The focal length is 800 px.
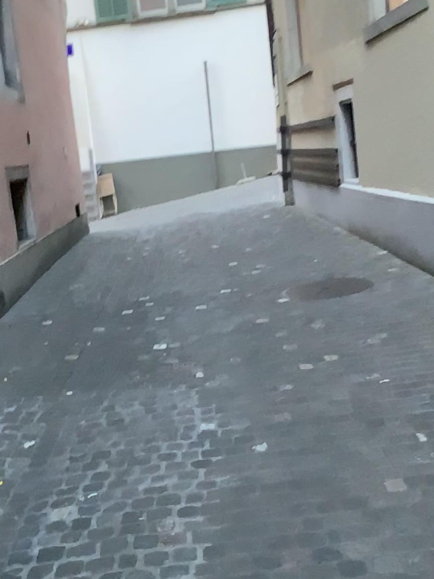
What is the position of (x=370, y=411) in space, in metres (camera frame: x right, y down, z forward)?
(0.70, 0.55, 3.73)

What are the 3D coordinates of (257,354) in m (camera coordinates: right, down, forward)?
(0.24, 0.38, 4.81)

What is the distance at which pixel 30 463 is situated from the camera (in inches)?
141

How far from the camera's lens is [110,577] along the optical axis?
2.63 metres

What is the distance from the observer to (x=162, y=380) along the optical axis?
15.0 feet

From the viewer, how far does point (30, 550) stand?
112 inches

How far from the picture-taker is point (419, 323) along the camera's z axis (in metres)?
5.07

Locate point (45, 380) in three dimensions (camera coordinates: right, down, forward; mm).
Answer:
(-1019, 543, 4780)

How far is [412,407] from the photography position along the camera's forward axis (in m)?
3.71

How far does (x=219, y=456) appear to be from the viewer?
11.3ft

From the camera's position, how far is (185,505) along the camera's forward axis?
3.05 metres

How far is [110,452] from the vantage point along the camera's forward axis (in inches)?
143
